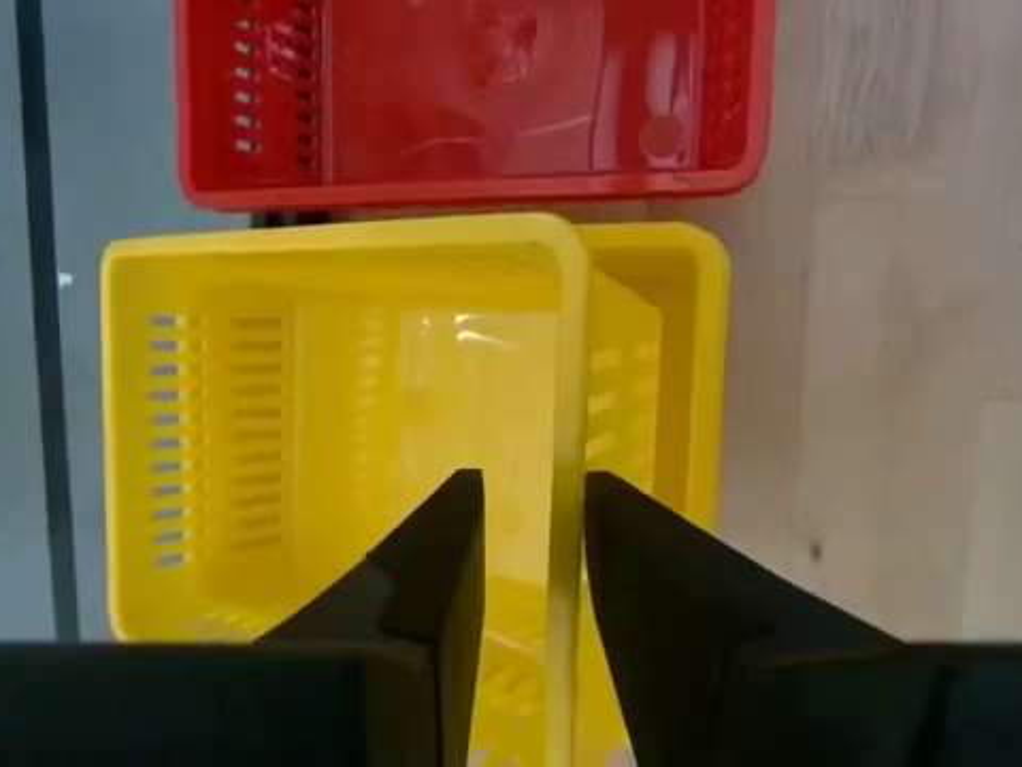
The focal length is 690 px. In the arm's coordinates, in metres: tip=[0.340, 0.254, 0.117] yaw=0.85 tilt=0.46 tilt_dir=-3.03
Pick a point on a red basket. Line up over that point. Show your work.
Red basket: pixel (367, 103)
Going straight down, the gripper lands at: (631, 437)
Error right in the image: about -0.084 m
Error up in the image: about 0.108 m
Image right, in the arm's axes = (cos(yaw), sin(yaw)) = (cos(0.85), sin(0.85)) = (0.660, 0.751)
Image up, in the arm's axes = (-sin(yaw), cos(yaw)) = (-0.751, 0.660)
Move = error right * image right + error up * image up = -0.084 * (0.660, 0.751) + 0.108 * (-0.751, 0.660) = (-0.137, 0.008) m
New position = tip + move = (0.340, 0.254) + (-0.137, 0.008) = (0.203, 0.262) m
Length of the move = sqrt((-0.137)^2 + 0.008^2) = 0.137 m
Lined up before the move (within 0.02 m)? 0.137 >= 0.02, so no
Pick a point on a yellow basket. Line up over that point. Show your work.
Yellow basket: pixel (352, 358)
Going straight down, the gripper lands at: (631, 437)
Error right in the image: about -0.083 m
Error up in the image: about 0.024 m
Image right, in the arm's axes = (cos(yaw), sin(yaw)) = (cos(0.85), sin(0.85)) = (0.660, 0.751)
Image up, in the arm's axes = (-sin(yaw), cos(yaw)) = (-0.751, 0.660)
Move = error right * image right + error up * image up = -0.083 * (0.660, 0.751) + 0.024 * (-0.751, 0.660) = (-0.073, -0.046) m
New position = tip + move = (0.340, 0.254) + (-0.073, -0.046) = (0.267, 0.208) m
Length of the move = sqrt((-0.073)^2 + (-0.046)^2) = 0.086 m
Lined up before the move (within 0.02 m)? 0.086 >= 0.02, so no
